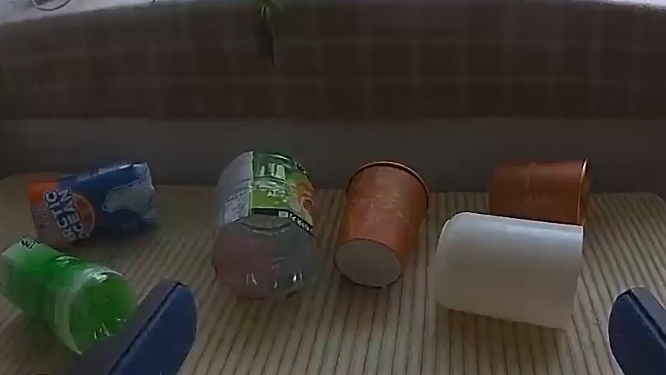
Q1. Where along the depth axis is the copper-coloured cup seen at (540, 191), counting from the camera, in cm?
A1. roughly 41.7 centimetres

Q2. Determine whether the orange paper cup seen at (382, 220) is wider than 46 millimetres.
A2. yep

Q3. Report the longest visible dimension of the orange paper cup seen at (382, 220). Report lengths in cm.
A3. roughly 10.3 centimetres

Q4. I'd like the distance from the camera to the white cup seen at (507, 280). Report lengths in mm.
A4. roughly 310 millimetres

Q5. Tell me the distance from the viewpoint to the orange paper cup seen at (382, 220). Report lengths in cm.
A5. roughly 36.7 centimetres

